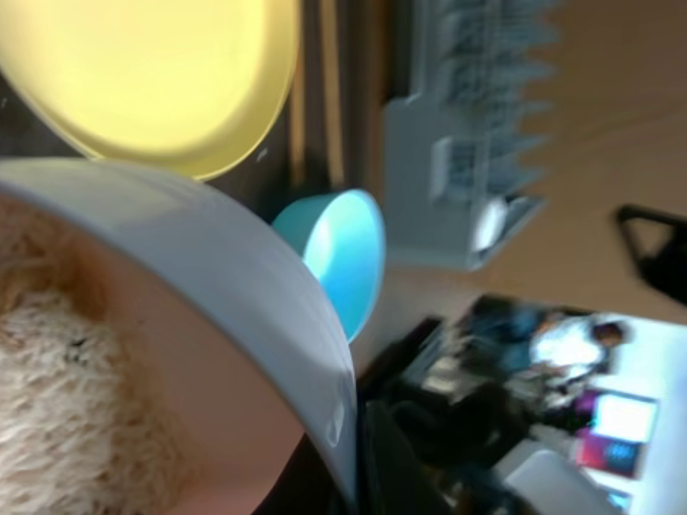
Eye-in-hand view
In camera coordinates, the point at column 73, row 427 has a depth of 0.12 m.
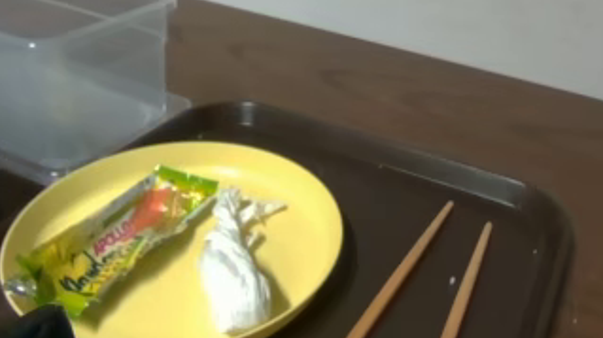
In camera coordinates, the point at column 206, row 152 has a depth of 0.43 m.
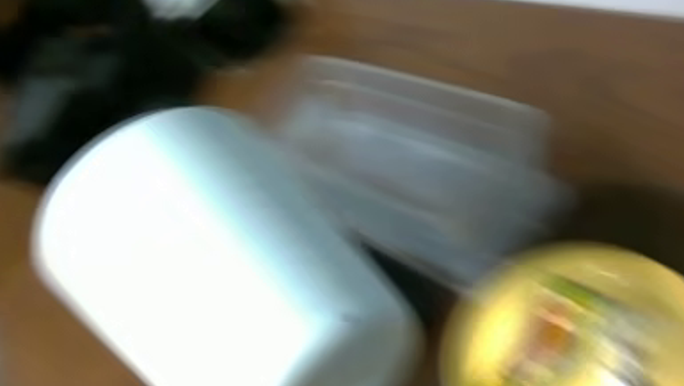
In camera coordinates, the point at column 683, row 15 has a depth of 0.59 m.
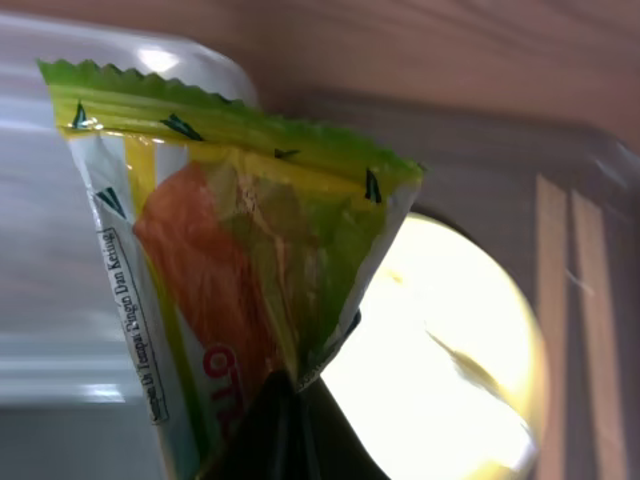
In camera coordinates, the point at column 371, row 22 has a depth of 0.30 m.
